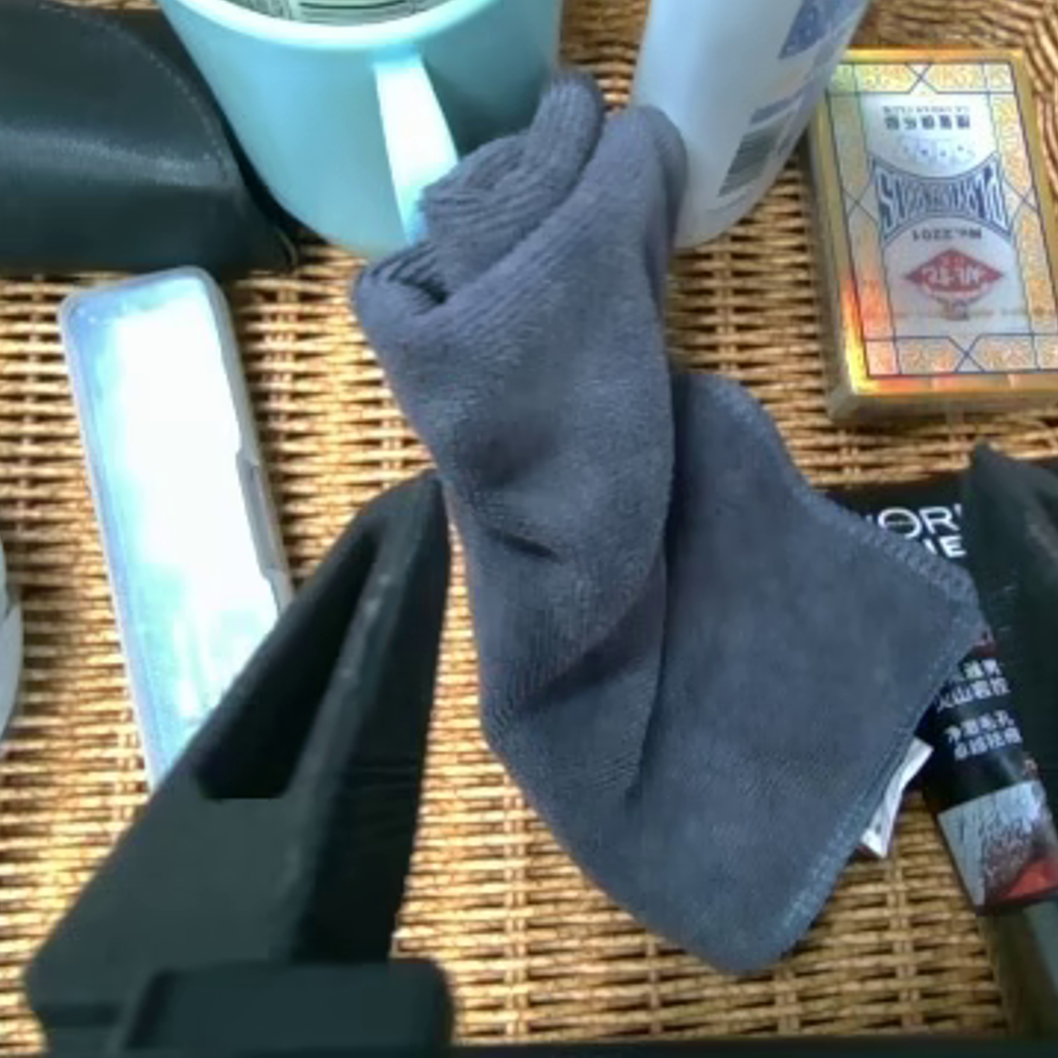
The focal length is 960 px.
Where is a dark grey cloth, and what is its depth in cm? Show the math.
Location: (726, 635)
Endpoints: (425, 196), (850, 851)
Size in the image = sqrt((850 - 425)^2 + (851 - 196)^2) = 781 px
Physical size ≈ 15.0 cm
Distance from the camera = focal length * physical size / size in the image = 960 * 15.0 / 781 = 18.4 cm
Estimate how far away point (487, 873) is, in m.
0.214
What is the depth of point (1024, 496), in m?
0.108
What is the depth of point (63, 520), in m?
0.221
